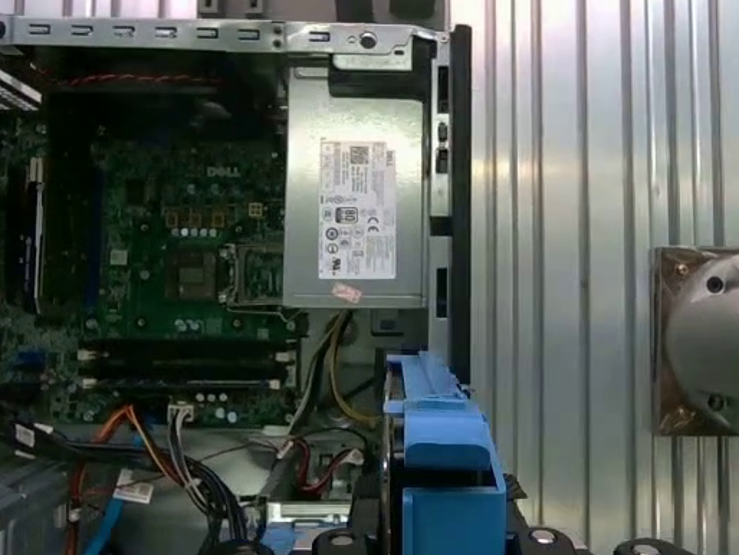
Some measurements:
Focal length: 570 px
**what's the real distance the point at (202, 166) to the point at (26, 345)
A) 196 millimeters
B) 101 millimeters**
A) 196 millimeters

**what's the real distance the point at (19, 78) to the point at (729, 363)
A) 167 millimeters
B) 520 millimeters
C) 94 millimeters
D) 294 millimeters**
B) 520 millimeters

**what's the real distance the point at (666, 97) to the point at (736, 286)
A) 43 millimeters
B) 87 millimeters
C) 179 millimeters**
C) 179 millimeters

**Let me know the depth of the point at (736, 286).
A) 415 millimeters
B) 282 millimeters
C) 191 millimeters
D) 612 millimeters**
A) 415 millimeters

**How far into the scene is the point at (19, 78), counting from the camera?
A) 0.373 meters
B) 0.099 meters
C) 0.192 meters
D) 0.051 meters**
A) 0.373 meters

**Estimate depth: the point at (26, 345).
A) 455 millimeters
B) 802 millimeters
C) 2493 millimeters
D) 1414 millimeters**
A) 455 millimeters

